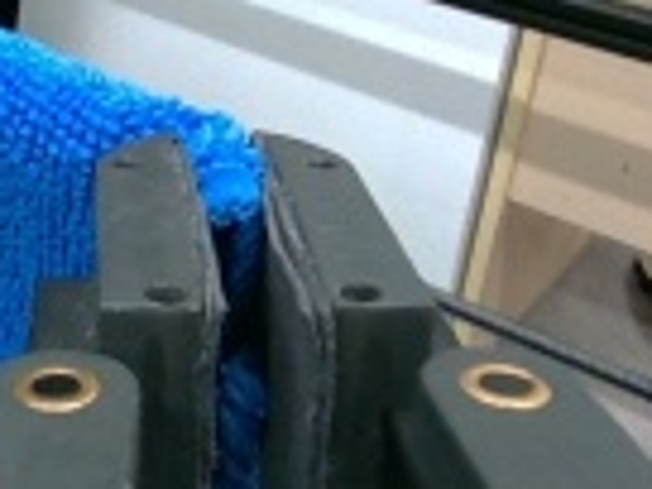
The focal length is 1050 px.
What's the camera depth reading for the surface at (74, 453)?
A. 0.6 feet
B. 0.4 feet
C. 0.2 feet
C
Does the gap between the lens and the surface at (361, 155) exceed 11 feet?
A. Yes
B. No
B
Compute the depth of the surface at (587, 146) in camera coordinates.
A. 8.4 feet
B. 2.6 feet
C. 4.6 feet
C
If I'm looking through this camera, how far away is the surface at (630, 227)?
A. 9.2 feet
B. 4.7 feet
B
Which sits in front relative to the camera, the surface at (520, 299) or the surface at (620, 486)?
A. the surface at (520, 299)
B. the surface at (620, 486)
B
